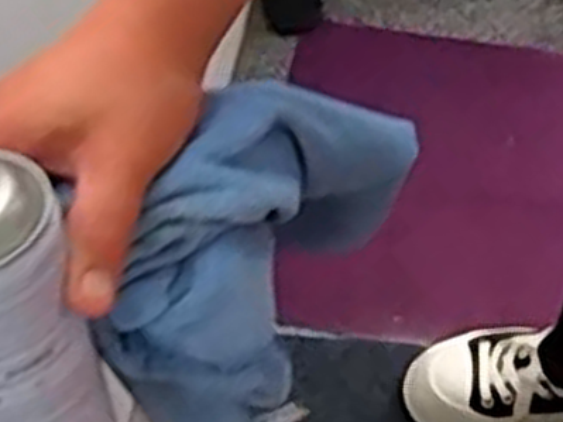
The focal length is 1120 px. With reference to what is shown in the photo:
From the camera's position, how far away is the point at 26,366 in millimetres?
399

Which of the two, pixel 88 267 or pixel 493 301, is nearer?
pixel 88 267

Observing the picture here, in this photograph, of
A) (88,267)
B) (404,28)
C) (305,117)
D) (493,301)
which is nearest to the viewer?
(88,267)

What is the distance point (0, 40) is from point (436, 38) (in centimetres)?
64.6

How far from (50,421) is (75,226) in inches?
3.02

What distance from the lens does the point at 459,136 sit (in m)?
1.29

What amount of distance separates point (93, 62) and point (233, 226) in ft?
0.26

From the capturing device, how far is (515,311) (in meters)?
1.20

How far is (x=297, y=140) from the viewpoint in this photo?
45.4 cm

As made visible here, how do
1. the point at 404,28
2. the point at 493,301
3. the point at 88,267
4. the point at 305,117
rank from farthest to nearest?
1. the point at 404,28
2. the point at 493,301
3. the point at 305,117
4. the point at 88,267

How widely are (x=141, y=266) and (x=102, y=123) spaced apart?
0.06m

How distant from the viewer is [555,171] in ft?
4.08

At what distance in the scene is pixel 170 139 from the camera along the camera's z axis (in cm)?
41.7

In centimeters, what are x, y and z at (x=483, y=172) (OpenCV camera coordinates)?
(23.0, -4.3, 126.7)

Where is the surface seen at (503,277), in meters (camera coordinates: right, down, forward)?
(0.241, 0.072, 1.211)

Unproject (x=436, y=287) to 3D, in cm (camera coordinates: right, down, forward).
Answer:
(17.0, 8.3, 122.4)

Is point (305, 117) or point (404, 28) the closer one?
point (305, 117)

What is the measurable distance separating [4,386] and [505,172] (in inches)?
36.84

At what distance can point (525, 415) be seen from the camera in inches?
40.33

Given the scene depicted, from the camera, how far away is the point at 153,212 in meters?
0.41

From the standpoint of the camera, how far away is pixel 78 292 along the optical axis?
0.40 m

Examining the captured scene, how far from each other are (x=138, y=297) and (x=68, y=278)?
1.49 inches
